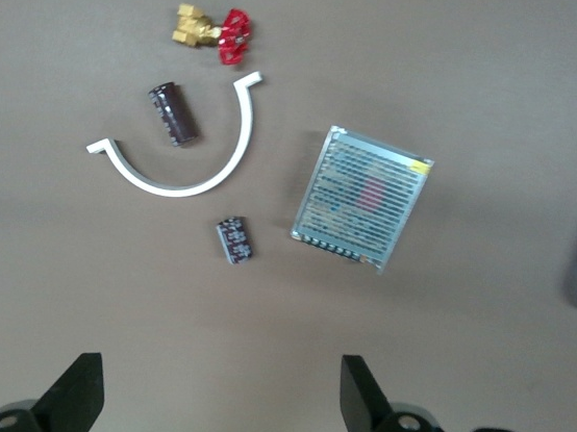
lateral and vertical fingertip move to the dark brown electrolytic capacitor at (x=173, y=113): Left by 6.6 cm; up by 15.3 cm
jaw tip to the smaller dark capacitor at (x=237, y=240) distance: 28.2 cm
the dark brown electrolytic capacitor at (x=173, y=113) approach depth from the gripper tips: 26.3 cm
